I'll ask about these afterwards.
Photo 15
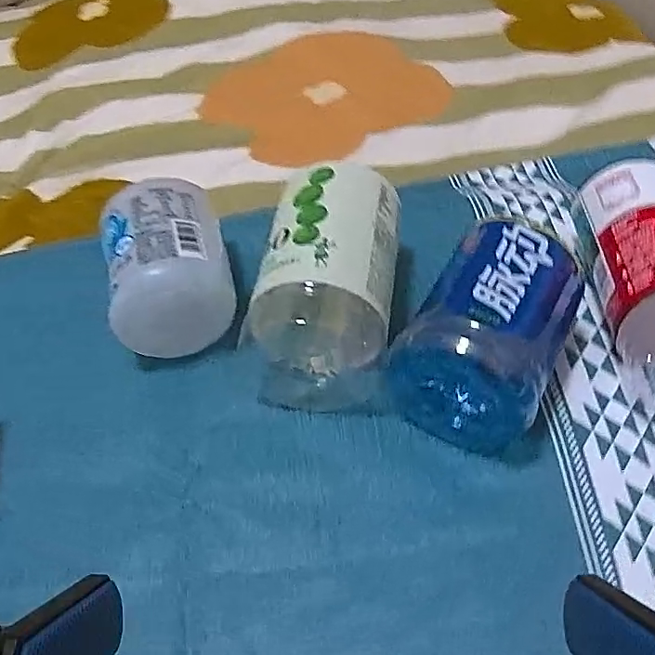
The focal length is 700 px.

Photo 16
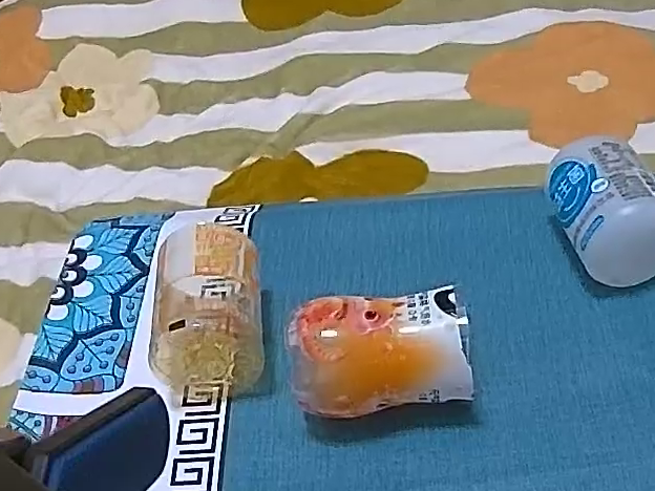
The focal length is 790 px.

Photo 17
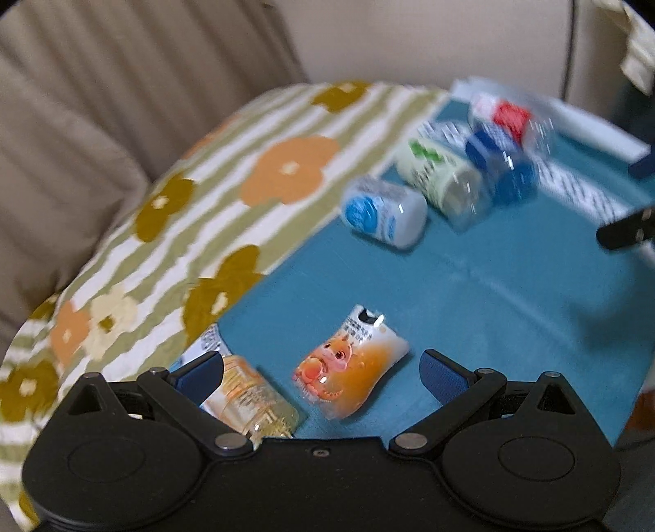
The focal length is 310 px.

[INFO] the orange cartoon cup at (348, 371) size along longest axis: 3.1 inches.
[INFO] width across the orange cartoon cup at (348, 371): 2.0 inches.
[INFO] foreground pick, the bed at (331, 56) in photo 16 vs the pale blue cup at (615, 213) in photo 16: The pale blue cup.
